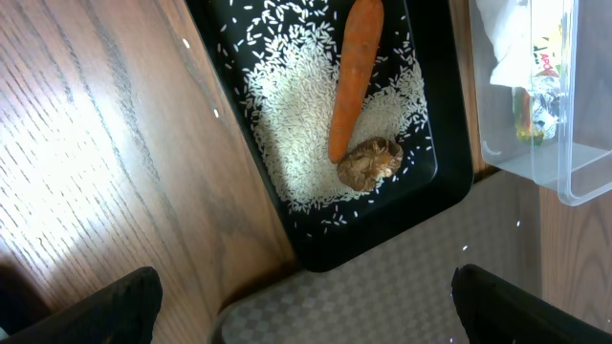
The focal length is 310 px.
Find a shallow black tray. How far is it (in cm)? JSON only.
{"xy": [382, 215], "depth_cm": 32.0}
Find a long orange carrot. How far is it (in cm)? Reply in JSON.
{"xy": [352, 76], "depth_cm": 24.7}
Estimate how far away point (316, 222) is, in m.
0.305
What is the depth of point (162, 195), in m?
0.254
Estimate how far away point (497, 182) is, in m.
0.365
